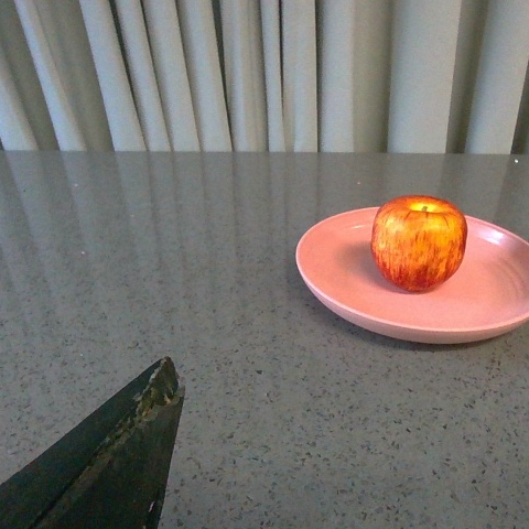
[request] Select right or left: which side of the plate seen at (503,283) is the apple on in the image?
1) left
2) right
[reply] 1
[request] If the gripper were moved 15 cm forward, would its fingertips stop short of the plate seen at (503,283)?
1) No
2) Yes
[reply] 2
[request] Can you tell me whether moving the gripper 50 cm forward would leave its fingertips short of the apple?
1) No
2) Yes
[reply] 1
